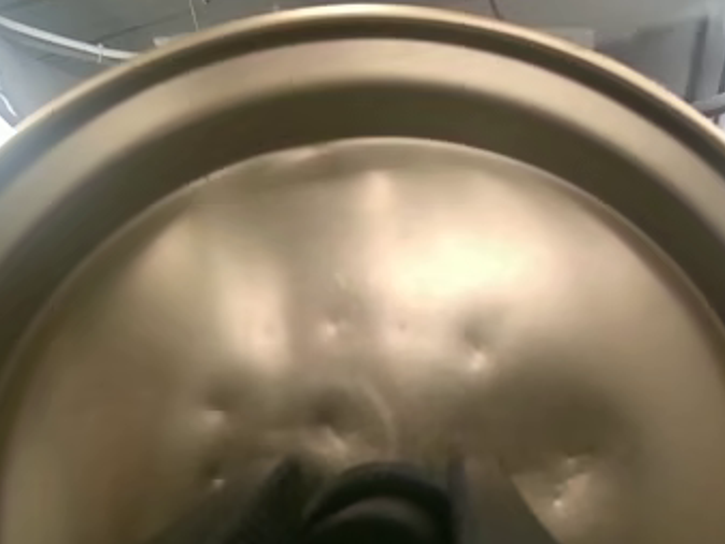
What is the depth value of the surface at [575, 504]? Answer in a sentence.
The camera is separated from the surface at [575, 504] by 14.3 centimeters.
how far between the surface at [50, 536] and the surface at [609, 394]
Answer in a sentence.
The vector from the surface at [50, 536] to the surface at [609, 394] has a length of 10.0 centimeters.
Camera-to-surface at [332, 278] range? Answer in a sentence.
In this image, the depth of the surface at [332, 278] is roughly 15.3 centimeters.
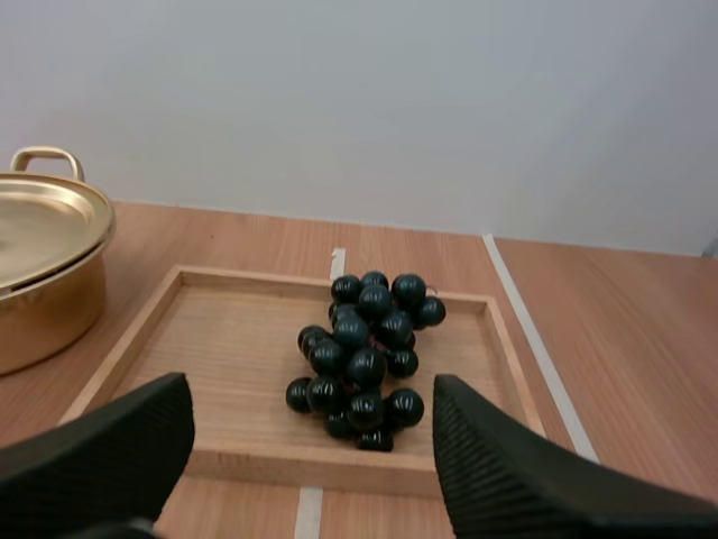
What is the depth value of the surface at [343, 263]? Answer in a sentence.
The camera is separated from the surface at [343, 263] by 42.0 centimeters.
how far between the surface at [316, 75] and the surface at [290, 36]
Answer in a sentence.
The vector from the surface at [316, 75] to the surface at [290, 36] has a length of 4.0 centimeters.
Camera-to-surface at [222, 279] range? Answer in a sentence.
In this image, the depth of the surface at [222, 279] is roughly 34.5 centimeters.
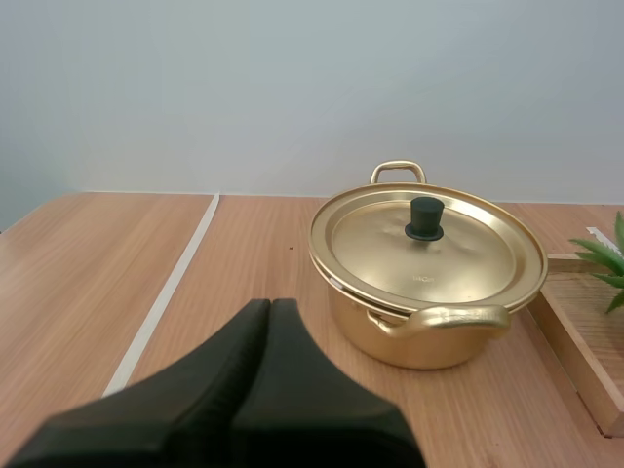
What is the depth value of the surface at [69, 129]? Answer in a sentence.
The camera is separated from the surface at [69, 129] by 45.3 centimeters.
how far between the surface at [374, 229] and the surface at [486, 78]
Answer in a sentence.
The vector from the surface at [374, 229] to the surface at [486, 78] has a length of 24.4 centimeters.
Camera-to-surface at [374, 229] range? Answer in a sentence.
In this image, the depth of the surface at [374, 229] is roughly 29.3 centimeters.
